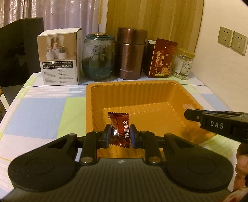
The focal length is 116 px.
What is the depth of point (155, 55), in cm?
41.4
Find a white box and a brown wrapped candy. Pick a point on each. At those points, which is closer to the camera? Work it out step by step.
White box: pixel (59, 57), depth: about 30.7 cm
Brown wrapped candy: pixel (120, 129), depth: about 15.0 cm
Compare the depths: 15.0 < 30.7
Closer: brown wrapped candy
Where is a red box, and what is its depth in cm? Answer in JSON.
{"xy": [163, 59], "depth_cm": 42.9}
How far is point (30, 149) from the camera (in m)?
0.17
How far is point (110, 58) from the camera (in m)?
0.38
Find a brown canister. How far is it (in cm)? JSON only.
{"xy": [130, 54], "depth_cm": 38.9}
